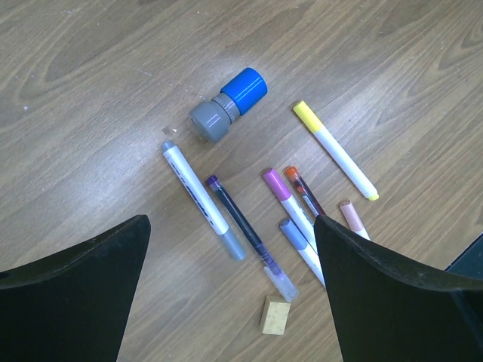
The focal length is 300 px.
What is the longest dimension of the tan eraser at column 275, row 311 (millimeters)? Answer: Approximately 36 mm.
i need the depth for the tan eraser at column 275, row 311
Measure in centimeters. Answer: Approximately 27.7 cm.
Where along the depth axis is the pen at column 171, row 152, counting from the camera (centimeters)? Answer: Approximately 24.2 cm.
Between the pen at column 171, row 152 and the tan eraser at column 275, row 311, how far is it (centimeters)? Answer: Approximately 17.4 cm.
